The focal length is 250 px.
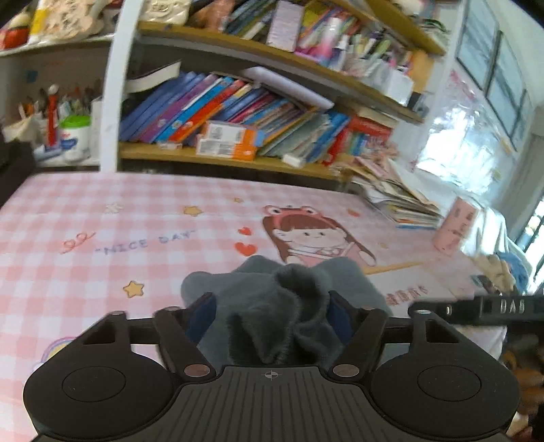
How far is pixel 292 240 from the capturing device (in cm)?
43.4

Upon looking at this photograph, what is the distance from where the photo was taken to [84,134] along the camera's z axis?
43.0 centimetres

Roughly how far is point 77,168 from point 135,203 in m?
0.269

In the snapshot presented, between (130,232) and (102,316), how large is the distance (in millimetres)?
150

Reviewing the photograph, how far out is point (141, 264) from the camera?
0.936ft

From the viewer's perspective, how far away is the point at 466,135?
1.328 meters

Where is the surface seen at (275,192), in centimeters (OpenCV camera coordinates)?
(0.6, -9.8, 58.6)

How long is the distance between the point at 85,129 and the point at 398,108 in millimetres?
878

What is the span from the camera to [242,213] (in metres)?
0.461

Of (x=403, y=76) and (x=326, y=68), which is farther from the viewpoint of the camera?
(x=403, y=76)

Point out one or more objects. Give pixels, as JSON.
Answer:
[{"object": "grey fleecy garment", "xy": [285, 299]}]

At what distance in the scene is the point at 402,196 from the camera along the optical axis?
62.2cm

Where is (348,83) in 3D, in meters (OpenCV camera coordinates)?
(0.203, -0.403, 0.568)

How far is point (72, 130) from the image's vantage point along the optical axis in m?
0.403

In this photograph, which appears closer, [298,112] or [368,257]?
[368,257]

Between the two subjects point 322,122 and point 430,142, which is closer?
point 322,122

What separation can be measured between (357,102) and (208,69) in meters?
0.467

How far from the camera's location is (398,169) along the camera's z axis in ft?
2.343
